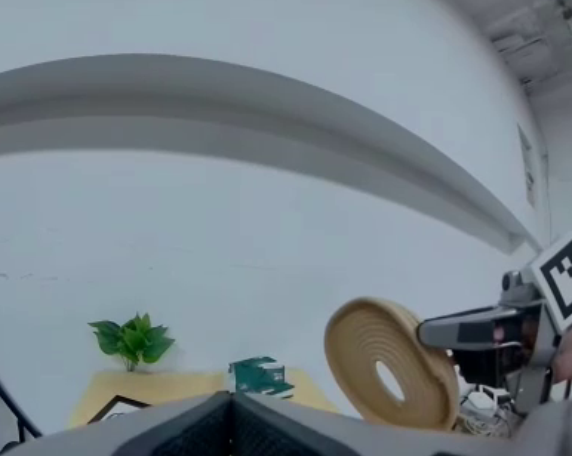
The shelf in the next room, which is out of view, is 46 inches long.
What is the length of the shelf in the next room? 46 inches
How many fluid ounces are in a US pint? There are 16 US fluid ounces in a US pint.
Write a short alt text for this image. Wide-angle view of a gripper holding a tan ridged object near a table with a green plant.
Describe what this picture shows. A gripper on the right holds up a tan, rounded object with a ridged face and an oval opening, with a leafy green plant and a green and white item near a yellowish table in front of a white wall.
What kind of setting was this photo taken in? It was taken indoors, in a room with plain white walls and a yellowish table.
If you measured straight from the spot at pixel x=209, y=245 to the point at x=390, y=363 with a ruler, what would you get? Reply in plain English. Roughly 0.463 m in a straight line.
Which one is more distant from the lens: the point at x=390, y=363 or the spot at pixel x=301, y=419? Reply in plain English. The point at x=390, y=363 sits farther back.
